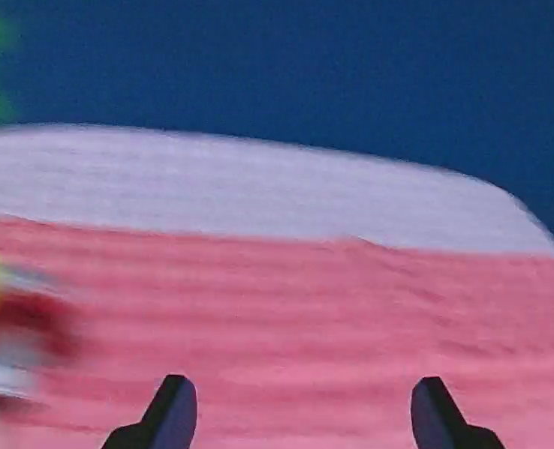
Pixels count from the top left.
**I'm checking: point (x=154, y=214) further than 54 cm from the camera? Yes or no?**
no

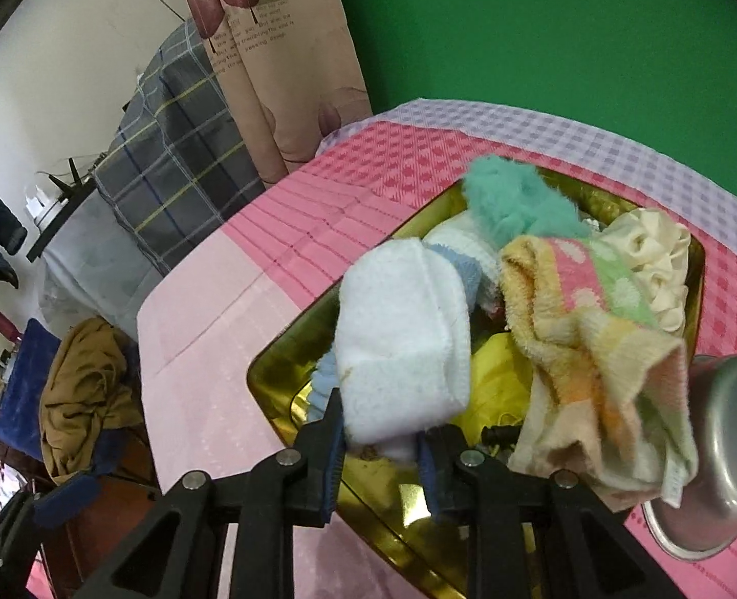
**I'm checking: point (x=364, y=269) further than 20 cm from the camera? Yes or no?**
no

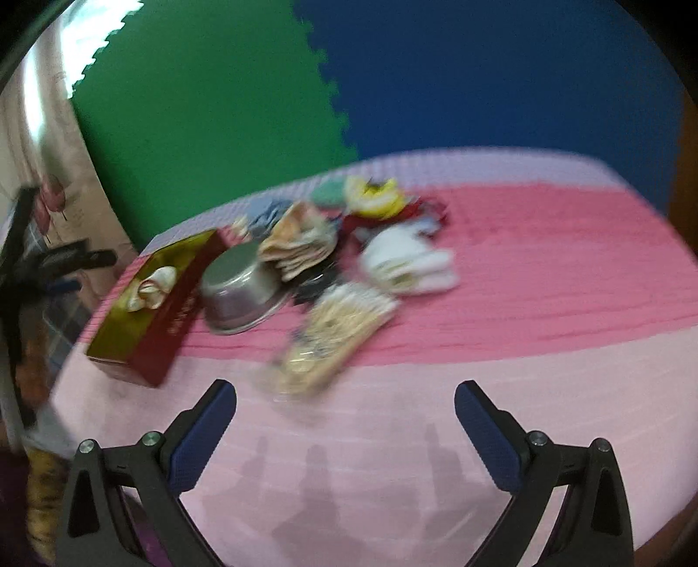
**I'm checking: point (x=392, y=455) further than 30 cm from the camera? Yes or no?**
no

